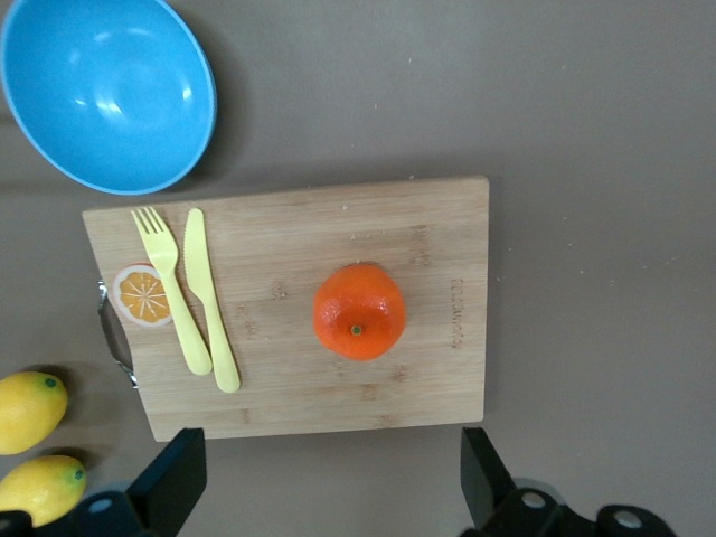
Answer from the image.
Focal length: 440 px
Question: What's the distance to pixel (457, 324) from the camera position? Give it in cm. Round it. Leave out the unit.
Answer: 38

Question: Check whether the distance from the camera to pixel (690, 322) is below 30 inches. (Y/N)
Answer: Y

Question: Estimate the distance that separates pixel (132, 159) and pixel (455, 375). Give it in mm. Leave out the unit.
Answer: 326

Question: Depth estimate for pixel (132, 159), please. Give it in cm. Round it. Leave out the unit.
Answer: 32

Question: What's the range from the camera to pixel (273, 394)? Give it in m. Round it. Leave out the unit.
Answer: 0.41

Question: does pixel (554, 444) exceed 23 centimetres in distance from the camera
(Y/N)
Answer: Y

